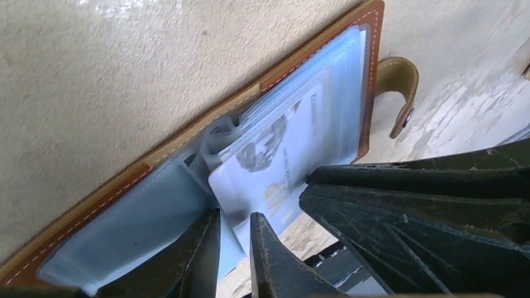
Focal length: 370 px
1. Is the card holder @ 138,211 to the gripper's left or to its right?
Left, I think.
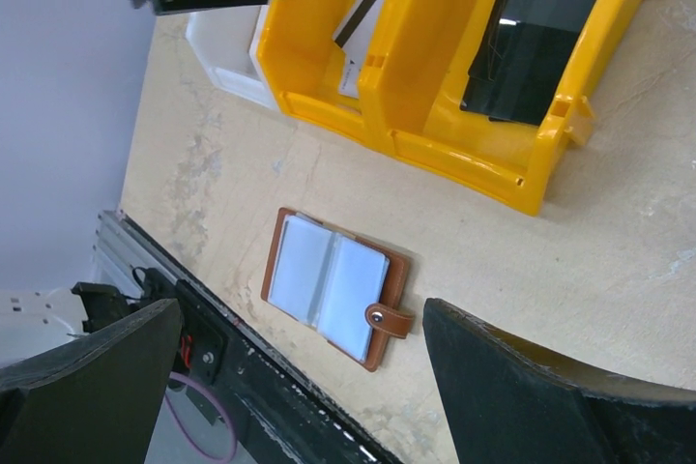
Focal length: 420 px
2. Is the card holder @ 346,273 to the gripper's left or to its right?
Right, I think.
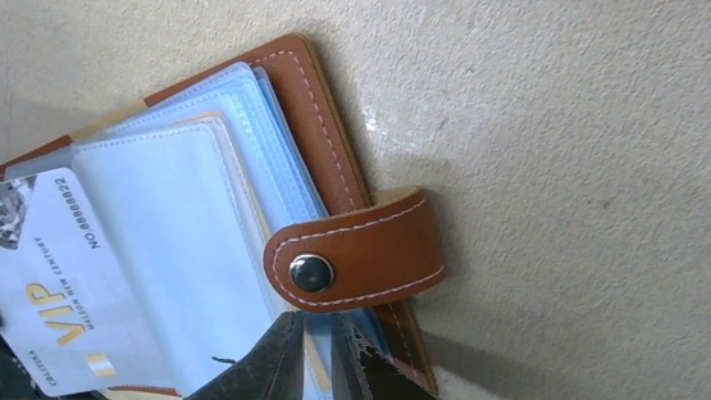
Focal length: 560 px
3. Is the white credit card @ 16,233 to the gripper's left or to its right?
Left, I think.
